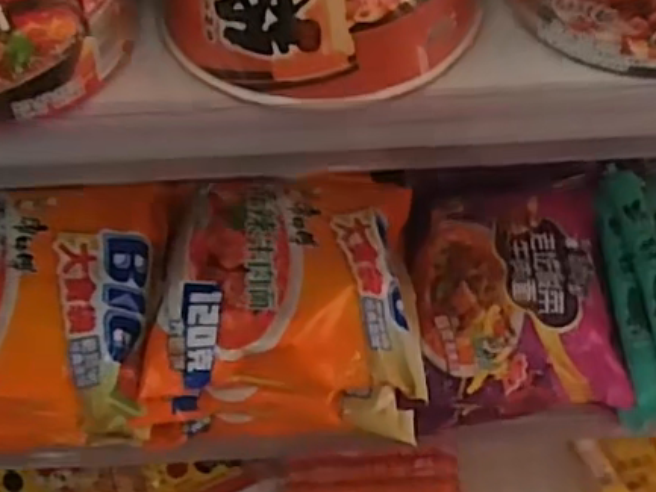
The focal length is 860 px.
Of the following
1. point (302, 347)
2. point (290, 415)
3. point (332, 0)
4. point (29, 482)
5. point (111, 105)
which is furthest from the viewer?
point (29, 482)

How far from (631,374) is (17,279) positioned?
383mm

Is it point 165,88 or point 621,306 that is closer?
point 165,88

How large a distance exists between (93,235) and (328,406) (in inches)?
7.03

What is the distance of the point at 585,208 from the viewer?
61.6cm

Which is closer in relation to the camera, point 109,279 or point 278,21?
point 278,21

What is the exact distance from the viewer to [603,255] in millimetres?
591

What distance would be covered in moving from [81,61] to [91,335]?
0.682 ft

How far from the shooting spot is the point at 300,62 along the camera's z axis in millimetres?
338

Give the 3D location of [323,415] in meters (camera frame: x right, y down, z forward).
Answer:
(-0.003, 0.106, 0.538)

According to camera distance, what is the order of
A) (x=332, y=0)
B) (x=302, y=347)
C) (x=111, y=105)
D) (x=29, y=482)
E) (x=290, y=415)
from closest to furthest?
(x=332, y=0), (x=111, y=105), (x=302, y=347), (x=290, y=415), (x=29, y=482)

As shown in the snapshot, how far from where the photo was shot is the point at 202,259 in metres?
0.516

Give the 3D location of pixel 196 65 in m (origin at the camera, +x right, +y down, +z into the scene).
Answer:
(-0.055, -0.075, 0.359)

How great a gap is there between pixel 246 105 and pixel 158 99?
0.122 feet

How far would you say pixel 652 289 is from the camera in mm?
548

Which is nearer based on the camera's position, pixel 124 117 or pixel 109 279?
pixel 124 117

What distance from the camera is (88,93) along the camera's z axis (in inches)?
13.65

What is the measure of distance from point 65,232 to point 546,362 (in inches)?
12.23

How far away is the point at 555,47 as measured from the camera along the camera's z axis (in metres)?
0.369

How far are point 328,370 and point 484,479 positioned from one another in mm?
423

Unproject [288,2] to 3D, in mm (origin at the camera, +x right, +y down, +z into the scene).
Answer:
(-15, -90, 317)

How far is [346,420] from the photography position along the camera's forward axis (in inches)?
21.30

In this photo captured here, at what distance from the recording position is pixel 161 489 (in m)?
0.847
